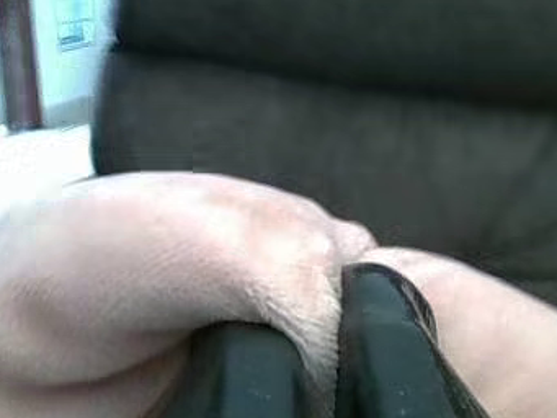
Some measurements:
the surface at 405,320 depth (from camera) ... 74 millimetres
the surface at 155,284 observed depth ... 74 millimetres
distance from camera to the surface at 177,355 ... 80 millimetres
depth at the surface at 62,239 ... 81 millimetres
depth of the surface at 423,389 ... 65 millimetres
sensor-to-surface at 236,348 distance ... 68 millimetres
